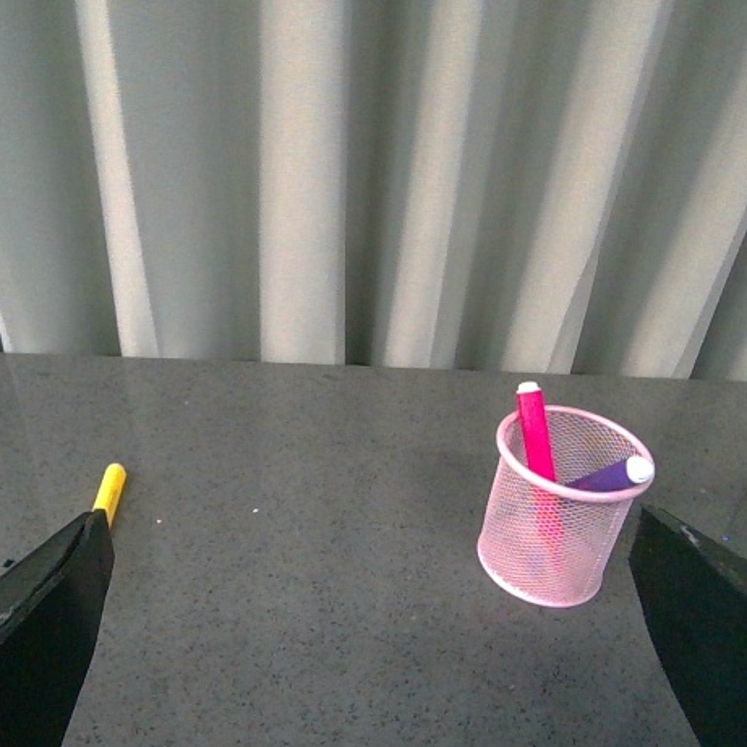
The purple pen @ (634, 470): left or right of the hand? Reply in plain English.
Measured against the claw, the purple pen @ (634, 470) lies right.

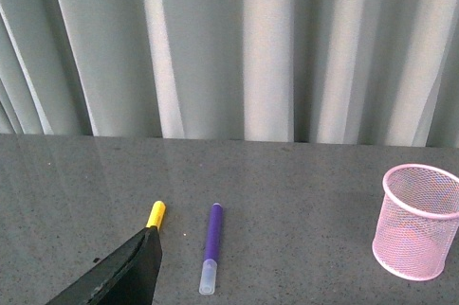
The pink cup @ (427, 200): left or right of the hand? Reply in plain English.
Measured against the claw, the pink cup @ (427, 200) lies right.

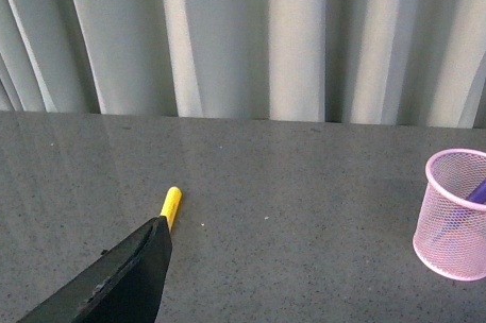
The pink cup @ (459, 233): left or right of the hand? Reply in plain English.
Measured against the claw, the pink cup @ (459, 233) lies right.

